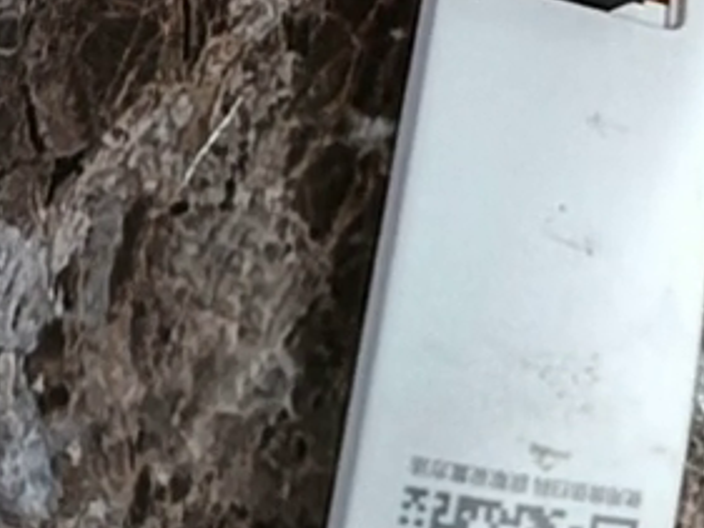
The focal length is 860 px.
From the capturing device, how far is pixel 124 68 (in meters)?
0.11

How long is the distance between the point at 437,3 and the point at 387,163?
24 mm

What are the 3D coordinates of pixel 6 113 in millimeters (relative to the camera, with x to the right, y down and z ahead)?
(-45, -20, 105)

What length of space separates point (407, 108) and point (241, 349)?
0.04m

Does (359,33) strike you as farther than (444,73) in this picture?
Yes

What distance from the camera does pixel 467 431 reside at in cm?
8.3

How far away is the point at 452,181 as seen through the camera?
87mm

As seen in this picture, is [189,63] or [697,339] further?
[189,63]

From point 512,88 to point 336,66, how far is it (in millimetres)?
29

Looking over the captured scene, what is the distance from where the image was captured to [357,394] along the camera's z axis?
0.276ft

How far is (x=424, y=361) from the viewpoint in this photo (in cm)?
8.4

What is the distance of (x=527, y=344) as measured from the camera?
85 mm

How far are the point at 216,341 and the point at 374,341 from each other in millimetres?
27

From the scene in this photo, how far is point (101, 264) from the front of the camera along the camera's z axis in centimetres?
10.4

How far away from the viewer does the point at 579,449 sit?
3.31 inches

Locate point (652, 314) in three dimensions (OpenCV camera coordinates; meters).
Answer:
(0.032, 0.005, 0.087)

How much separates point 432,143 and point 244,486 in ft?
0.15

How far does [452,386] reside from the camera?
84 mm

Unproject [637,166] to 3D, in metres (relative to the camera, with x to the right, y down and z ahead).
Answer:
(0.031, -0.011, 0.089)

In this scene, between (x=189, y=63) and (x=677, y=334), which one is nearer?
(x=677, y=334)

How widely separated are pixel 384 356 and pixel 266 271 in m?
0.03
